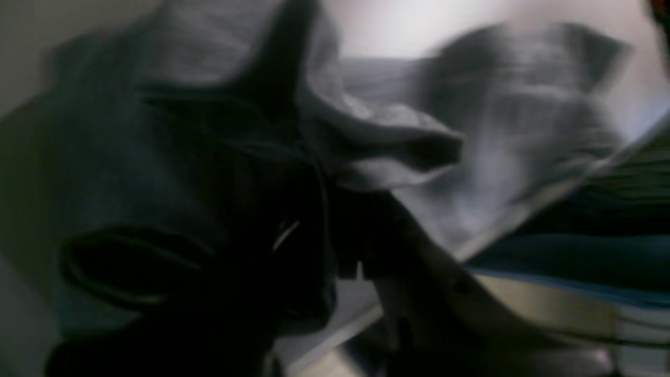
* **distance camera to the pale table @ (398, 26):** 22.5 cm.
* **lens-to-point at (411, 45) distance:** 22.5 cm.
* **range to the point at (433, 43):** 23.1 cm.
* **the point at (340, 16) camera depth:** 20.8 cm.
